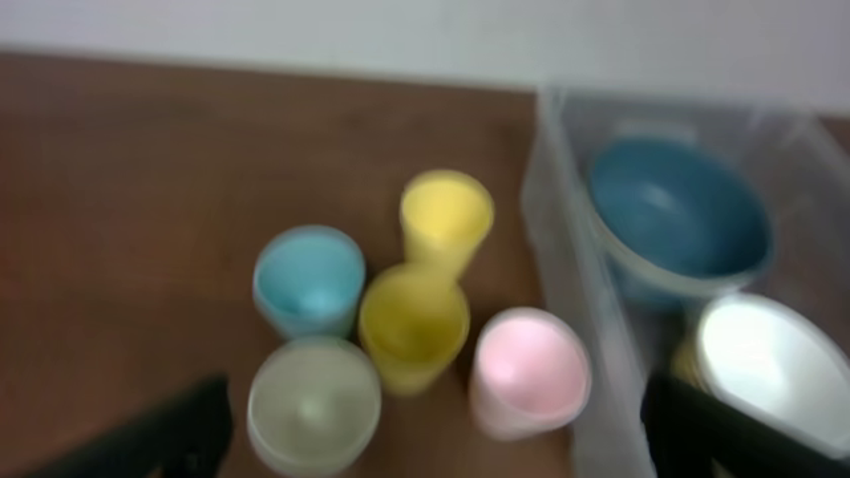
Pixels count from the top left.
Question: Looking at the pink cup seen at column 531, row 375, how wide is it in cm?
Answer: Best guess: 8 cm.

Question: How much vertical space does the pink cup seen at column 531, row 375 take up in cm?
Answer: It stands 9 cm high.

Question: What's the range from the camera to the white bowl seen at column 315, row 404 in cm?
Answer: I'd estimate 33 cm.

